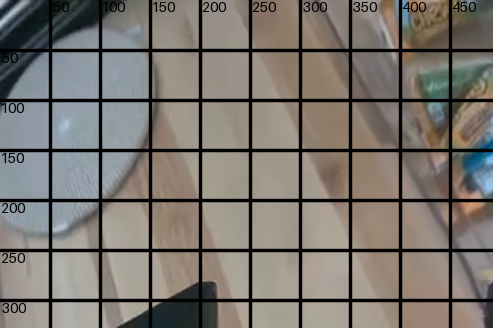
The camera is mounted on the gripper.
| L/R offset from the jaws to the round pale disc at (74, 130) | 21.1 centimeters left |
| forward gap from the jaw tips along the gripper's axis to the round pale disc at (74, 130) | 33.5 centimeters |
